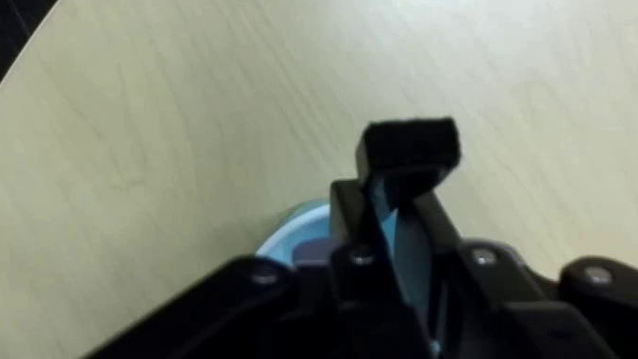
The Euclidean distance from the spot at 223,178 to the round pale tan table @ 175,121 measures 4.0 cm.
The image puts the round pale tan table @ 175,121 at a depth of 35.7 cm.
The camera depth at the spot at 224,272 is 12.1 cm.
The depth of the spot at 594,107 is 37.9 cm.
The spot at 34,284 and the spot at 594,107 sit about 31.2 cm from each other.
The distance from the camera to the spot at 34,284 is 35.6 cm.
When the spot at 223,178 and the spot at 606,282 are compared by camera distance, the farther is the spot at 223,178.
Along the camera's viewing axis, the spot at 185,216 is 36.4 cm out.
